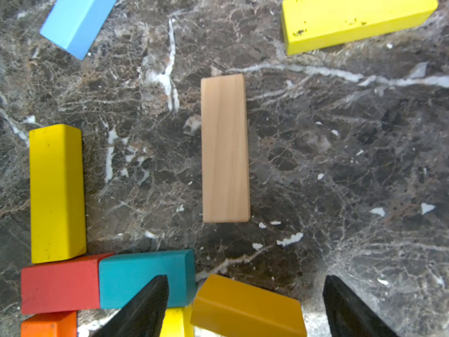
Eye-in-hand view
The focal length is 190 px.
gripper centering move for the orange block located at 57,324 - left 12.7 centimeters, down 5.4 centimeters
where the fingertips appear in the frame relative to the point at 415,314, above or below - above
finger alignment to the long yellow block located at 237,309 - left 0.4 centimeters, down 1.7 centimeters
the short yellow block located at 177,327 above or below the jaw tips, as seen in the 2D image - below
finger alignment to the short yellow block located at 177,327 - left 4.2 centimeters, down 4.3 centimeters
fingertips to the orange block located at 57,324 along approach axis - 0.8 centimeters
